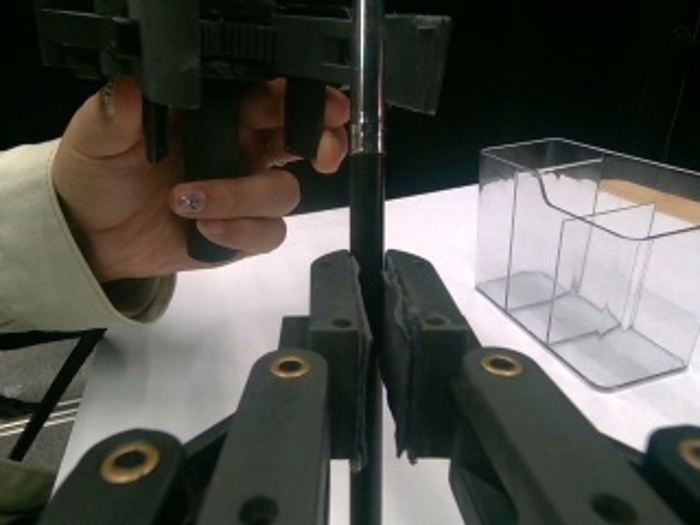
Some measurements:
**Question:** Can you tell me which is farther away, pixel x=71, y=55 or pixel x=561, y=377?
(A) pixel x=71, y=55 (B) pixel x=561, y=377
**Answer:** (B)

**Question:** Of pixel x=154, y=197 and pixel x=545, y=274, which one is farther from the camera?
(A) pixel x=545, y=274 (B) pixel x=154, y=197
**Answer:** (A)

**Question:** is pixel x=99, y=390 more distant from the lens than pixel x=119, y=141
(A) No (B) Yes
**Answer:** (B)

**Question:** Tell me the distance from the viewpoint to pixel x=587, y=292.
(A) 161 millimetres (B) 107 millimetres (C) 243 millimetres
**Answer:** (C)

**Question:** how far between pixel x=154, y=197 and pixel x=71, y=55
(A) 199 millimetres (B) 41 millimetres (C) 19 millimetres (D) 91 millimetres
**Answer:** (D)

